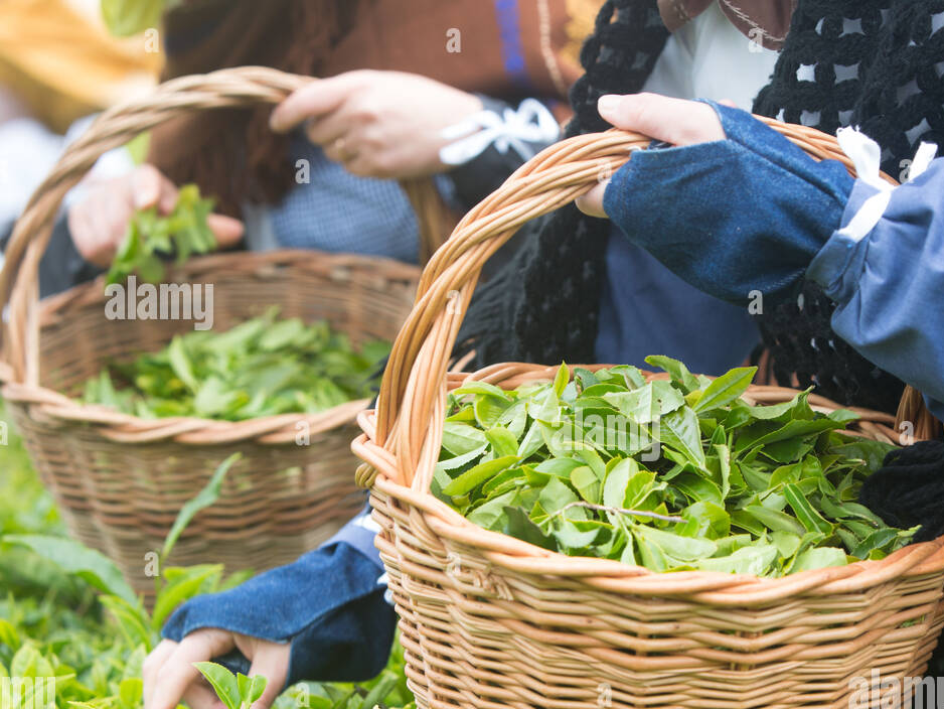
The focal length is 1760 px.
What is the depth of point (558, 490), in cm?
106.2
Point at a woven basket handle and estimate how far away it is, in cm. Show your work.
Pixel: (465, 266)
Endpoints: (374, 423), (779, 121)
Size in pixels = sqrt((779 - 374)^2 + (423 - 121)^2) = 505 px
Actual size ≈ 29.9 cm
Distance from the camera = focal length * actual size / size in pixels = 1760 * 29.9 / 505 = 104.2 cm
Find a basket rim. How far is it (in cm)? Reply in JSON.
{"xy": [671, 579], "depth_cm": 94.0}
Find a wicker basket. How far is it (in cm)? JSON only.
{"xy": [635, 642], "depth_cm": 96.2}
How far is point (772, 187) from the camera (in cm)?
100.3
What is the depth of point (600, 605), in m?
0.960
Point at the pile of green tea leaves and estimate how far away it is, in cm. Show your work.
Pixel: (665, 473)
Endpoints: (445, 445), (912, 532)
Size in pixels = sqrt((912 - 445)^2 + (532 - 445)^2) = 475 px
Actual size ≈ 29.7 cm
Distance from the camera = focal length * actual size / size in pixels = 1760 * 29.7 / 475 = 110.0 cm
